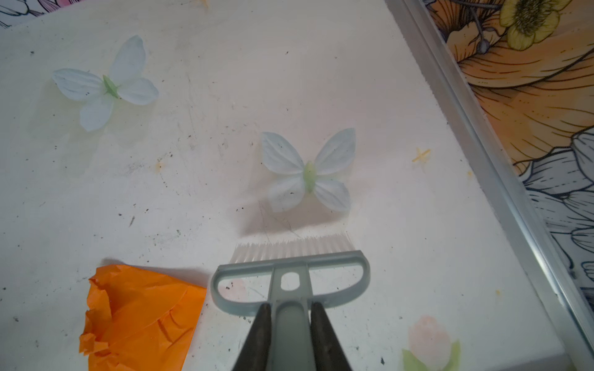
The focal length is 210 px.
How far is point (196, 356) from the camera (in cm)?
19.8
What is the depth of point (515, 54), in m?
0.23
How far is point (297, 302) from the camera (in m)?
0.09
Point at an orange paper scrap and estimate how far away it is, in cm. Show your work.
Position in the image: (145, 307)
Opposite edges: (86, 314), (193, 332)
Apparent size = sqrt((193 - 86)^2 + (332 - 314)^2) = 109 px
Physical size ≈ 9.9 cm
Depth = focal length * physical size / apparent size = 210 * 9.9 / 109 = 19.1 cm
